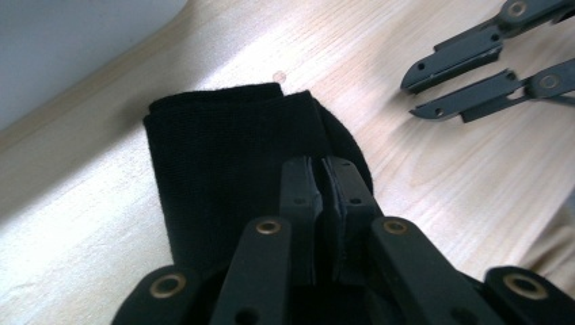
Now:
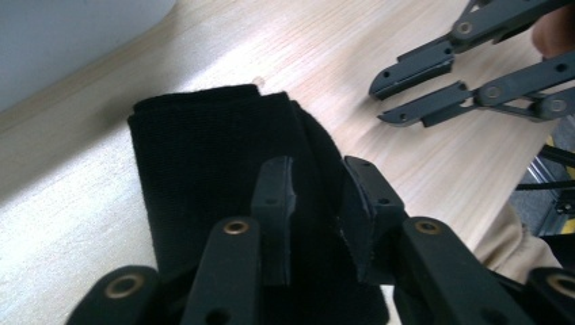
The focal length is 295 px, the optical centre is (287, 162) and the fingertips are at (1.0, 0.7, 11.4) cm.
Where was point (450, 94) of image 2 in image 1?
[496, 84]
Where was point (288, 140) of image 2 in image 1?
[309, 139]
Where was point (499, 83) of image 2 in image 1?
[557, 70]
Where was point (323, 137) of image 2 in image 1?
[344, 136]
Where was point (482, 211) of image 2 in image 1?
[532, 215]
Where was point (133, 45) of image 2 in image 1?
[149, 42]
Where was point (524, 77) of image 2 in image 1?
out of view
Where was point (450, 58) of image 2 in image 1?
[498, 46]
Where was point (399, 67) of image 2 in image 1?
[436, 57]
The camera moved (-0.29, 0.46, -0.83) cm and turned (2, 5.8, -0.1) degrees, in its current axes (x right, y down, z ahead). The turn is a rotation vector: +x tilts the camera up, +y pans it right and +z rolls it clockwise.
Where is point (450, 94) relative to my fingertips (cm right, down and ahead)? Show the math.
In image 1: (496, 84)
Lens distortion: small
Without the rotation = (496, 84) rotated by (-2, -5.8, 0.1) degrees = (453, 100)
Shift in y = 100 - 94 = 6 px, too small to triangulate
Depth ≈ 13.6 cm
Right of the camera = (x - centre x) × depth / focal length = (450 - 287) × 13.6 / 295 = 7.5 cm
Down from the camera = (y - centre y) × depth / focal length = (94 - 162) × 13.6 / 295 = -3.1 cm
From the fingertips = (right, down, depth) - fingertips = (7.5, -3.1, 13.6) - (1.0, 0.7, 11.4) = (6.5, -3.8, 2.2) cm
Between the fingers? no
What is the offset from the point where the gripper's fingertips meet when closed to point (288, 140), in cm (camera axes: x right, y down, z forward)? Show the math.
In image 1: (309, 139)
Lens distortion: small, but the point shifts too little to triangulate reliably
Depth ≈ 10.5 cm
Right of the camera = (x - centre x) × depth / focal length = (288 - 287) × 10.5 / 295 = 0.0 cm
Down from the camera = (y - centre y) × depth / focal length = (140 - 162) × 10.5 / 295 = -0.8 cm
From the fingertips = (right, down, depth) - fingertips = (0.0, -0.8, 10.5) - (1.0, 0.7, 11.4) = (-1.0, -1.5, -0.9) cm
Between the fingers? maybe
